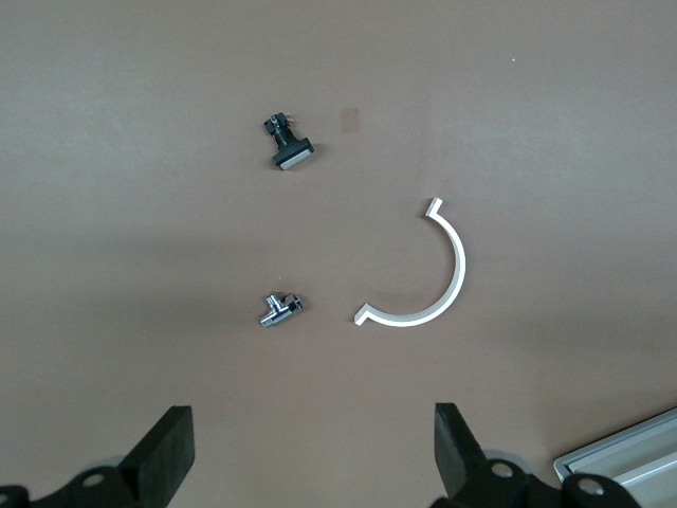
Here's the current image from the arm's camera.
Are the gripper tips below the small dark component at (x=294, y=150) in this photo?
Yes

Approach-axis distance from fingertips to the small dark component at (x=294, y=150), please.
34.2 centimeters

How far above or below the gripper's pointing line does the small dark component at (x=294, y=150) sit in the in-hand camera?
16.2 centimeters up

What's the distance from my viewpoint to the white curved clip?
54.0 centimeters

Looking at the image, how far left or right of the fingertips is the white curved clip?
4.4 centimeters to the right

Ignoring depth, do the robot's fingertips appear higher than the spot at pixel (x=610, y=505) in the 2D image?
Yes

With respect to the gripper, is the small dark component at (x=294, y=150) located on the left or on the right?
Left

